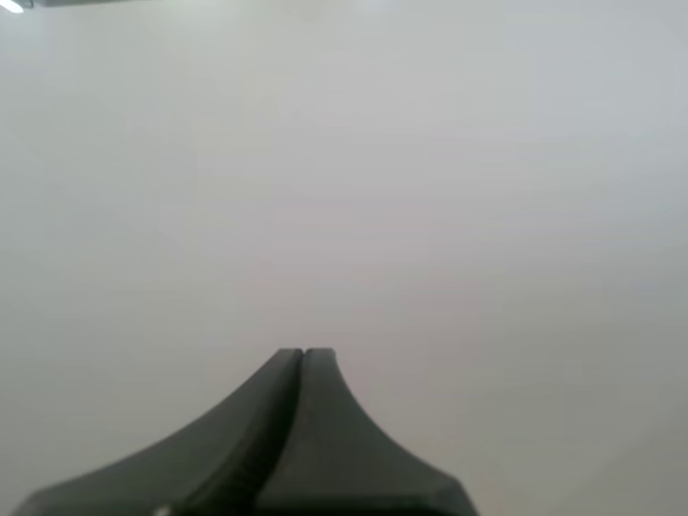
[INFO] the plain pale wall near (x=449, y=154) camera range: 0.480 m
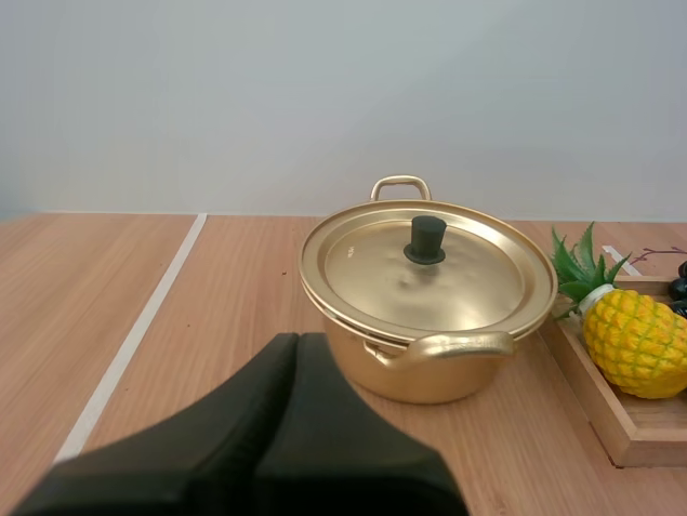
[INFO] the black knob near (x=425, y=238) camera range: 0.270 m
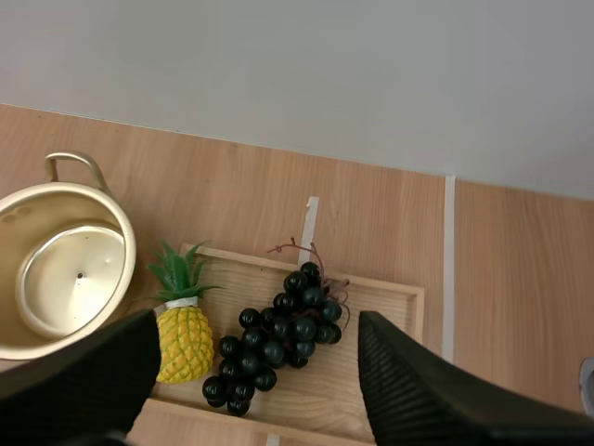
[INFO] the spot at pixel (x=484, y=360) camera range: 0.372 m
